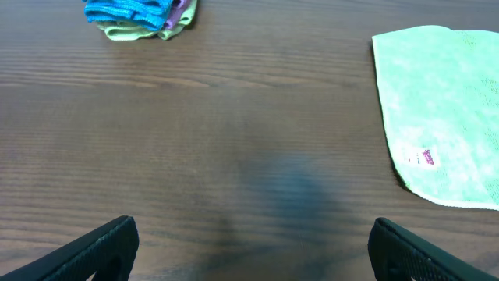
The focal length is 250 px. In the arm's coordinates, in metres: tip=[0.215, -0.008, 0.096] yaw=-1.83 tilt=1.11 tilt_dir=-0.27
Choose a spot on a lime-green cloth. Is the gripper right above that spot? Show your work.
Lime-green cloth: pixel (437, 62)
Going straight down, the gripper lands at: (245, 280)
Offset right in the image ≈ 0.256 m
Offset up in the image ≈ 0.262 m
Image right, in the arm's axes = (cos(yaw), sin(yaw)) = (cos(-1.83), sin(-1.83)) = (-0.256, -0.967)
Image up, in the arm's axes = (-sin(yaw), cos(yaw)) = (0.967, -0.256)
Move = offset right · image right + offset up · image up = 0.256 · (-0.256, -0.967) + 0.262 · (0.967, -0.256) = (0.188, -0.315) m
Target = tip + move = (0.215, -0.008) + (0.188, -0.315) = (0.403, -0.323) m
Distance to move = √(0.188² + (-0.315)²) = 0.367 m
Lined up (within 0.02 m)? 0.367 ≥ 0.02, so no
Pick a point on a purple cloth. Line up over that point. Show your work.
Purple cloth: pixel (177, 12)
Going straight down, the gripper lands at: (245, 280)
Offset right in the image ≈ -0.102 m
Offset up in the image ≈ 0.328 m
Image right, in the arm's axes = (cos(yaw), sin(yaw)) = (cos(-1.83), sin(-1.83)) = (-0.256, -0.967)
Image up, in the arm's axes = (-sin(yaw), cos(yaw)) = (0.967, -0.256)
Move = offset right · image right + offset up · image up = -0.102 · (-0.256, -0.967) + 0.328 · (0.967, -0.256) = (0.343, 0.015) m
Target = tip + move = (0.215, -0.008) + (0.343, 0.015) = (0.558, 0.007) m
Distance to move = √(0.343² + 0.015²) = 0.343 m
Lined up before the move (within 0.02 m)? 0.343 ≥ 0.02, so no
